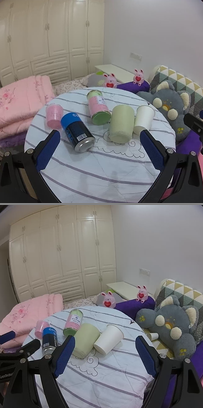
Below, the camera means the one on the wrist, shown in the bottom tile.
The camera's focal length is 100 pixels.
### Set the gripper width for the white paper cup seen at 108,340: how wide is it?
2.4 inches

### Please compare the small paper cup seen at 153,336 and the pink-and-green canister seen at 73,322 and say which is nearer to the camera.
the pink-and-green canister

### Give an estimate of the overall length of the white paper cup seen at 108,340.
3.9 inches

### Give me the range from the camera to the white paper cup seen at 108,340.
11.2 inches

### Not the pixel distance, the real one: how far is the small paper cup seen at 153,336 from the grey plush seen at 170,325?
6.4 inches

### What's the spatial distance between the white paper cup seen at 108,340 and the small pink cup seen at 41,328?
11.6 inches

